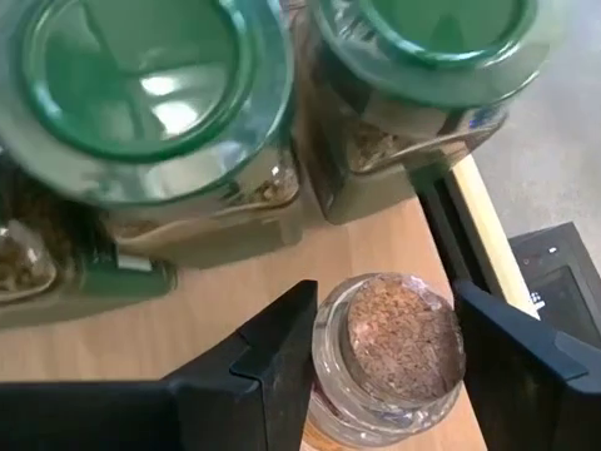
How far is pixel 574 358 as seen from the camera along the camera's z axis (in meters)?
0.06

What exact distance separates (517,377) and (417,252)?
0.10m

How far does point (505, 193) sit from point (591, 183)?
0.26 meters

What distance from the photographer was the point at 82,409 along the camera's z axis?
0.125 feet

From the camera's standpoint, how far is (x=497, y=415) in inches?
2.94

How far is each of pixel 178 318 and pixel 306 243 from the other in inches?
2.22

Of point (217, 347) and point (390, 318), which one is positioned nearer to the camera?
point (217, 347)

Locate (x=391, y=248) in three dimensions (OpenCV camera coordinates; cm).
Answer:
(3.8, 1.0, 16.5)

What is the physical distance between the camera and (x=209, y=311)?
6.35 inches

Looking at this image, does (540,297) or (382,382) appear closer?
(382,382)

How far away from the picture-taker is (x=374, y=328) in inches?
3.63

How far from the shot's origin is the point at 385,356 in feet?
0.29

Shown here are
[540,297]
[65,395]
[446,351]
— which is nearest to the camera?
[65,395]

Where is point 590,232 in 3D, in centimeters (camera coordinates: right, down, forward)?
(77.2, 1.8, 100.0)

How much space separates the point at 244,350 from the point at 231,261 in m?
0.09

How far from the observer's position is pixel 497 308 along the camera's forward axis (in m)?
0.08

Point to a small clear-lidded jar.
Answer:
(388,348)

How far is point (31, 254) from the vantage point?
0.10 metres
